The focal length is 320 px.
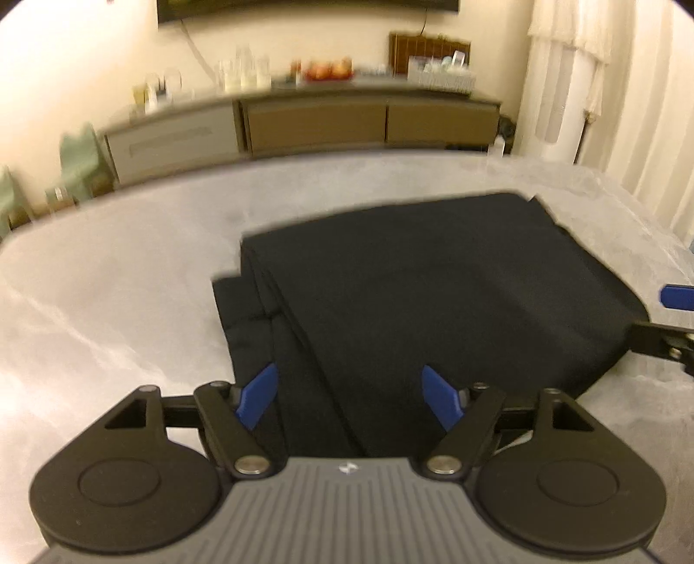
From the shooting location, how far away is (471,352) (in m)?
0.155

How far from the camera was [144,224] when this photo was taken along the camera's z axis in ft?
0.890

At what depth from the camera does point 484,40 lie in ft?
4.259

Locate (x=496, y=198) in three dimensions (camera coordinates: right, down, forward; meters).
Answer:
(0.135, -0.087, 0.267)

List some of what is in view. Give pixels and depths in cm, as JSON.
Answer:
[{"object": "long low sideboard", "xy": [312, 122], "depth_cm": 115.0}, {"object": "grey marbled table", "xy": [109, 304], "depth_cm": 19.1}, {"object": "black garment", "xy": [434, 295], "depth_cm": 17.8}, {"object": "fruit bowl", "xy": [328, 70], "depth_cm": 115.0}]

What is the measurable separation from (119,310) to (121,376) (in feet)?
0.198

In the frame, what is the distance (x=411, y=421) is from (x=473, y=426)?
0.067 meters

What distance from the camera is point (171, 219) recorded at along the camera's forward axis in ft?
0.897

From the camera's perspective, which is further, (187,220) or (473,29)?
(473,29)

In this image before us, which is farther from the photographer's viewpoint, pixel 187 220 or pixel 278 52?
pixel 278 52

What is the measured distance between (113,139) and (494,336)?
1.567 meters

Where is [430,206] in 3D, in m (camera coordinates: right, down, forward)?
(0.065, -0.071, 0.251)

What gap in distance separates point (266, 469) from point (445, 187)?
0.320 meters

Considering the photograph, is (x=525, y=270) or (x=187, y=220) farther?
(x=187, y=220)

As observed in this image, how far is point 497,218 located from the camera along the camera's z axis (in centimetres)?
24.5

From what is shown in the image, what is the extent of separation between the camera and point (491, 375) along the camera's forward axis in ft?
0.479

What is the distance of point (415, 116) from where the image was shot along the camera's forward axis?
1.204 metres

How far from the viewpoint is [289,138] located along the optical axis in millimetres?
1176
